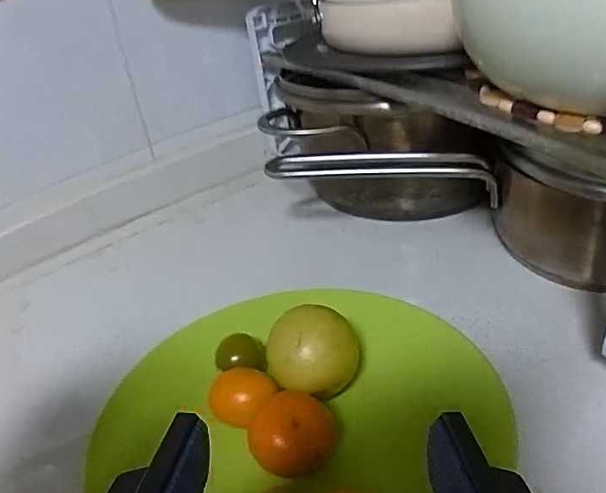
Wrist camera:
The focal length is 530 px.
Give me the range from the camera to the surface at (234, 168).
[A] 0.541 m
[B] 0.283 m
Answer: A
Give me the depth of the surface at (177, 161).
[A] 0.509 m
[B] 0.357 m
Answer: A
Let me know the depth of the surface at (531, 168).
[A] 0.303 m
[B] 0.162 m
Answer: A
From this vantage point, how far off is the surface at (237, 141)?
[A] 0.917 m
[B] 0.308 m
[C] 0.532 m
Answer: C
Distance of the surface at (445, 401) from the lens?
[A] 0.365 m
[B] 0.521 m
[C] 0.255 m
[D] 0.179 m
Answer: C
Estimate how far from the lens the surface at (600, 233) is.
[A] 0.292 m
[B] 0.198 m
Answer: A
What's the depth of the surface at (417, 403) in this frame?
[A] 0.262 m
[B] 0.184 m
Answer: A
